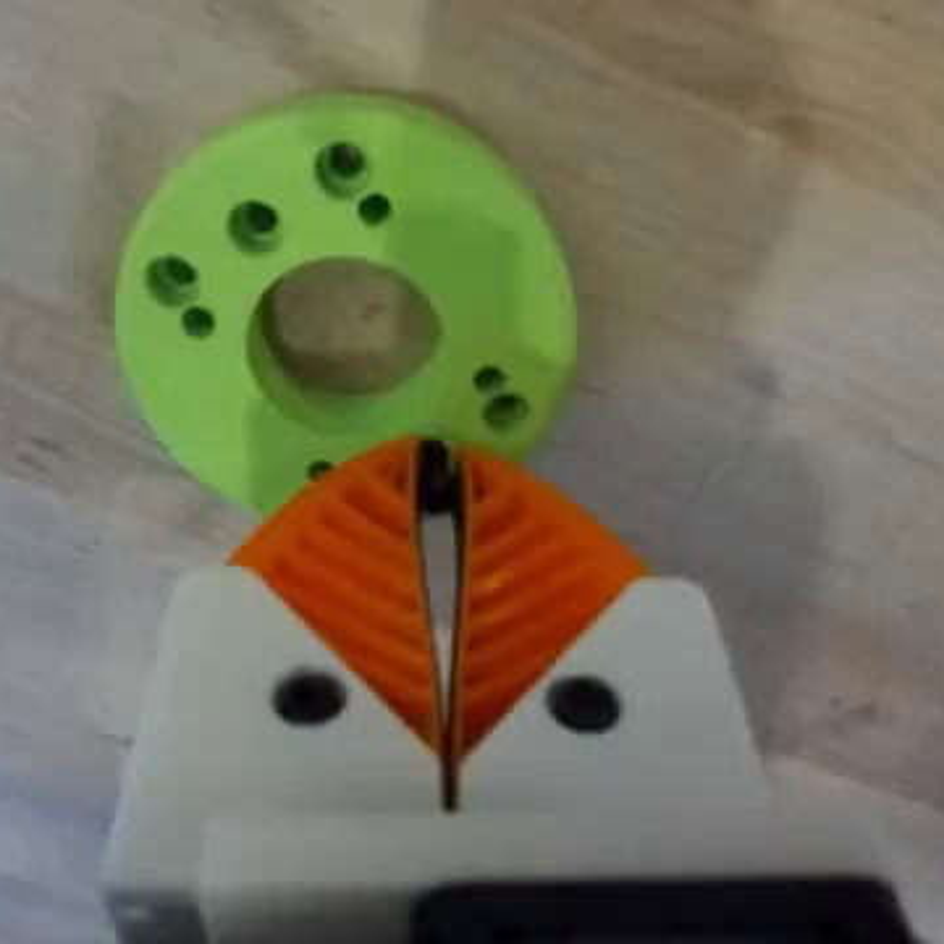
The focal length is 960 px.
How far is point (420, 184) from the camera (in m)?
0.192
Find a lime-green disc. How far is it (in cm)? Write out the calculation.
Position in the image: (347, 179)
Edge pixels: (119, 341), (557, 244)
Span in the image = √((557 - 119)² + (341 - 244)²) = 449 px
Real span ≈ 9.3 cm
Depth = focal length · real span / span in the image = 960 · 9.3 / 449 = 19.9 cm
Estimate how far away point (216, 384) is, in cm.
20.6
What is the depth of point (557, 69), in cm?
17.6
